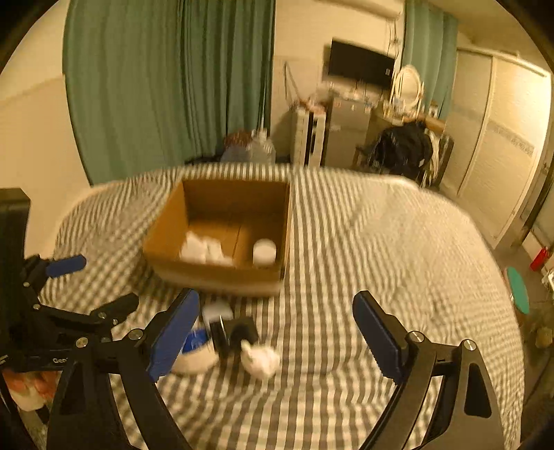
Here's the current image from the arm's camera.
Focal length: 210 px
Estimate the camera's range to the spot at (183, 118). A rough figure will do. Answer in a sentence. From the lens, the spot at (183, 118) is about 1.8 m away.
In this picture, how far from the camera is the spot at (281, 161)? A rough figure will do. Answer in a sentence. Along the camera's viewing axis, the spot at (281, 161) is 2.2 m out.
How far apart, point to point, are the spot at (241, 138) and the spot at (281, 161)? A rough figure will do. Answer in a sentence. As the crow flies, the spot at (241, 138) to the spot at (281, 161) is 0.5 m.
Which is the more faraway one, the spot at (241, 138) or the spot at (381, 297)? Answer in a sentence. Of the spot at (241, 138) and the spot at (381, 297), the one sitting further away is the spot at (241, 138).
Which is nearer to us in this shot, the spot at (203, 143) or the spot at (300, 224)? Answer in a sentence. Of the spot at (203, 143) and the spot at (300, 224), the camera is closer to the spot at (300, 224).
